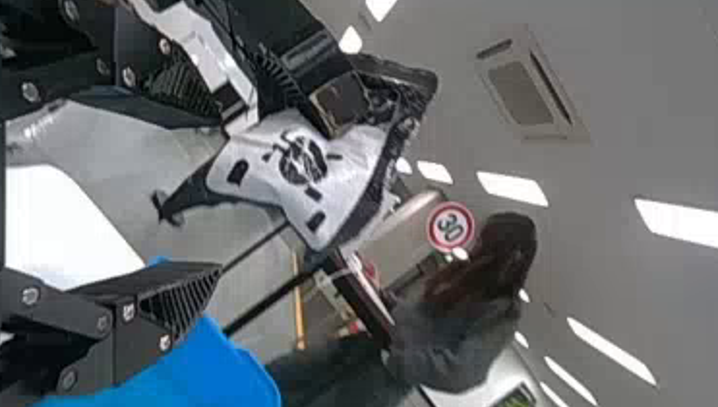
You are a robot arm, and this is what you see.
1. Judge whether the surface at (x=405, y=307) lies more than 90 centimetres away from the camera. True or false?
true
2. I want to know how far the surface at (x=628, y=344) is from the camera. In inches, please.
The depth is 178.8 inches.
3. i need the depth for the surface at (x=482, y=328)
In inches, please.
Around 53.3 inches.
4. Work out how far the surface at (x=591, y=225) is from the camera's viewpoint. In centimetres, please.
371.6 centimetres.
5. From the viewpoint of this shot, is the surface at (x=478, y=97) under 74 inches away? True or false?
false
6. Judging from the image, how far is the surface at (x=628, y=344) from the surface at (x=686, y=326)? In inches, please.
They're about 47.8 inches apart.
